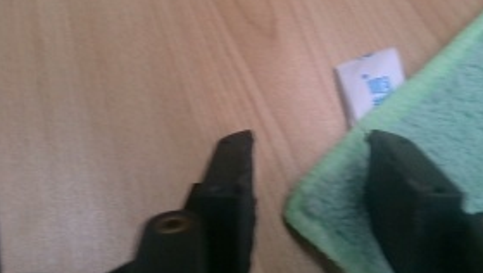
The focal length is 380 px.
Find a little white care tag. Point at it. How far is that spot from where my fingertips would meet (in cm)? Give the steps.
Where the fingertips would meet: at (308, 161), depth ≈ 11.2 cm
Little white care tag: at (371, 75), depth ≈ 12.8 cm
Forward = object depth − fingertip depth = 12.8 − 11.2 = 1.6 cm
Right of the fingertips ≈ 2.3 cm
Down from the fingertips ≈ -2.9 cm
Straight-line distance = √(forward² + right² + down²) = √(1.6² + 2.3² + (-2.9)²) = 4.0 cm
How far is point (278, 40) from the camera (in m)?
0.134
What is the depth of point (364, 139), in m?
0.118
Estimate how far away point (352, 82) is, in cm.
12.7
